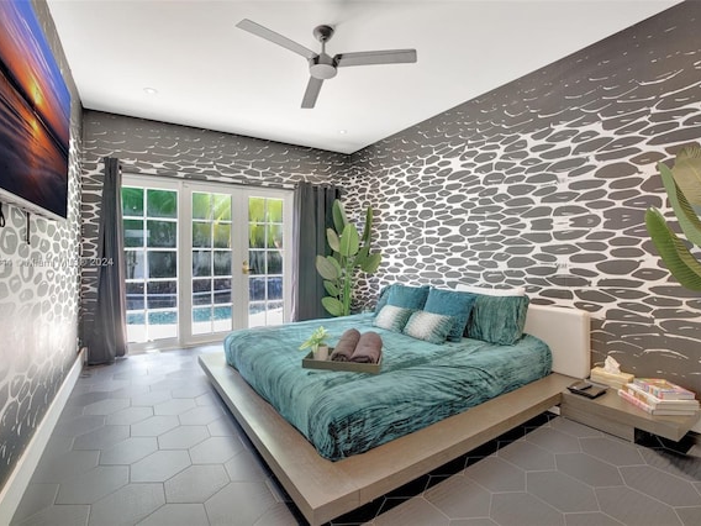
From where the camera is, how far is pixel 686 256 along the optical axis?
1.94 m

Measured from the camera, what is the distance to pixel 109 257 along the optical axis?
152 inches

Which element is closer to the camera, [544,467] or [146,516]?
[146,516]

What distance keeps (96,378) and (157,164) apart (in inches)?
95.6

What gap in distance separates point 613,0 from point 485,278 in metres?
2.33

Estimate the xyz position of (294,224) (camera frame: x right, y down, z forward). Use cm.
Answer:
(-82, -57, 510)

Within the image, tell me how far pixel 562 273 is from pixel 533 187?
0.82 meters

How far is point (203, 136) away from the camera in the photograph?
4442mm

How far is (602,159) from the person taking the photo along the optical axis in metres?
2.73

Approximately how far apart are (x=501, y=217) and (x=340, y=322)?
1.94 m

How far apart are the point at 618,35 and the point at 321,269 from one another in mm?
3774

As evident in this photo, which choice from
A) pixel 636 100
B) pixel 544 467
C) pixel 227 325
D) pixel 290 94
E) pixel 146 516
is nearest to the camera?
pixel 146 516

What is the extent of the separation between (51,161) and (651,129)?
3980 millimetres

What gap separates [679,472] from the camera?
193 centimetres

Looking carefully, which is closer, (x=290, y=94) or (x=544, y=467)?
(x=544, y=467)

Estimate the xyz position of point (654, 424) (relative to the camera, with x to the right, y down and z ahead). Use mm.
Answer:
(1834, 970, 2107)

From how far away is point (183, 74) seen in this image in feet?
10.1

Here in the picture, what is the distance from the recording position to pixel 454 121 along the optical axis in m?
3.90

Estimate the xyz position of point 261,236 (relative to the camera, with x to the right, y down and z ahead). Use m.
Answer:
(-1.28, -0.38, 4.99)

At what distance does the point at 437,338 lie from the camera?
290 cm

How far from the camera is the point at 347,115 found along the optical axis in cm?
401

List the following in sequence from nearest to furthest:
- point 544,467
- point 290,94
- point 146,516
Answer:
1. point 146,516
2. point 544,467
3. point 290,94

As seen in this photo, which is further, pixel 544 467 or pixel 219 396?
pixel 219 396
